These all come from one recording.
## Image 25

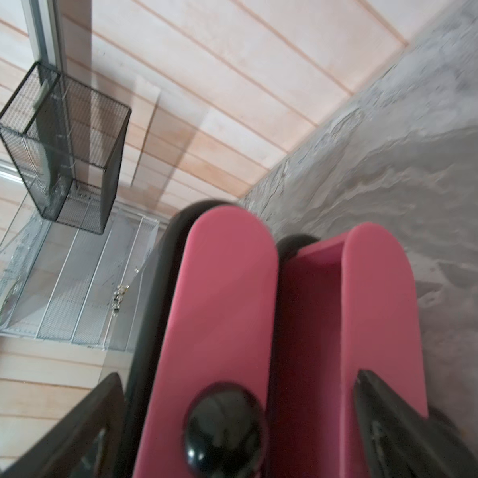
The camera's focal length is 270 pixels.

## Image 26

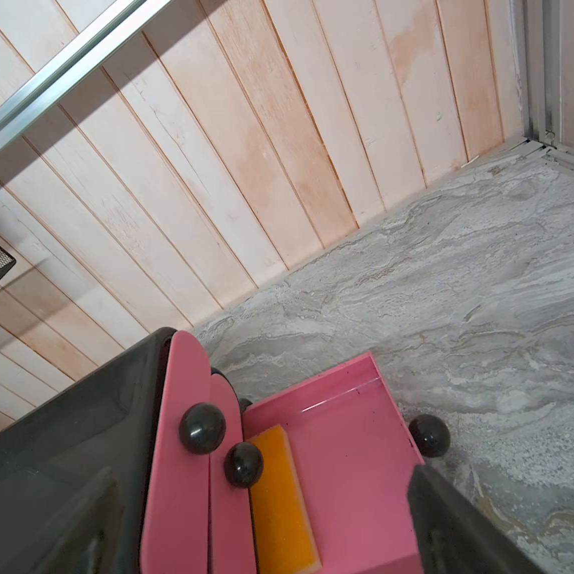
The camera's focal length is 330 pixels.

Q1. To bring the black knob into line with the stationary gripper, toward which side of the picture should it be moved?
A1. Right.

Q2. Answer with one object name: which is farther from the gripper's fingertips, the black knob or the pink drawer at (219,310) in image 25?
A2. The pink drawer.

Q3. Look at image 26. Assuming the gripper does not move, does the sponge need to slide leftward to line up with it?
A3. Yes.

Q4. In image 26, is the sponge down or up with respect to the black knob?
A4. Down.

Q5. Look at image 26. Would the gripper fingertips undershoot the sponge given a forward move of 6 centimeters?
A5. Yes.

